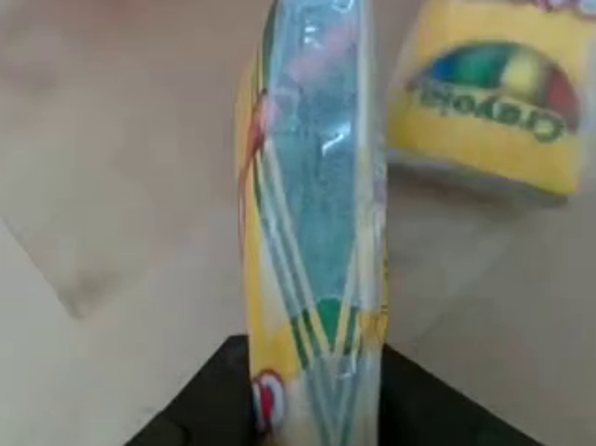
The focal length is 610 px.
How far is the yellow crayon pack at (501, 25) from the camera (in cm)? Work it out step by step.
Physical size ≈ 2.8 cm
Edge pixels: (424, 4), (593, 52)
Size in the image = √((593 - 424)² + (52 - 4)²) = 176 px
Depth = focal length · physical size / size in the image = 610 · 2.8 / 176 = 9.7 cm
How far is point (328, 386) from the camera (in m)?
0.073
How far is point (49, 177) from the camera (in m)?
0.136
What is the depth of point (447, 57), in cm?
9.9
